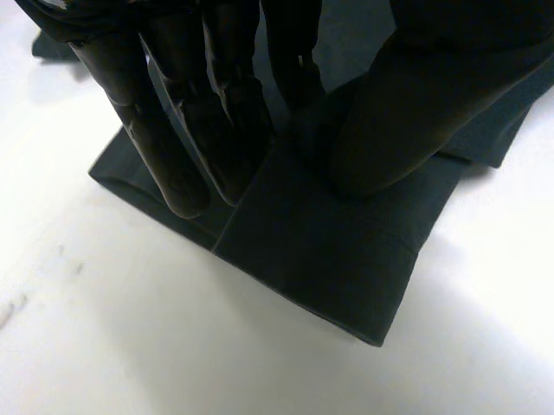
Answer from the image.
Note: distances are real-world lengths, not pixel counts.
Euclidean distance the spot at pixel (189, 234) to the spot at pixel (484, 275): 14.2 centimeters
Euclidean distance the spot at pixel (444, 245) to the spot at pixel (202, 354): 12.2 centimeters
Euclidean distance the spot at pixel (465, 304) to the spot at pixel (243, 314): 9.7 centimeters
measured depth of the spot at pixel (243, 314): 15.9 centimeters
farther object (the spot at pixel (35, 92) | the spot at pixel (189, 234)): the spot at pixel (35, 92)
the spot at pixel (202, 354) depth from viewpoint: 15.6 centimeters
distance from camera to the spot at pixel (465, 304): 14.3 centimeters
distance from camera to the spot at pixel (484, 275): 14.6 centimeters
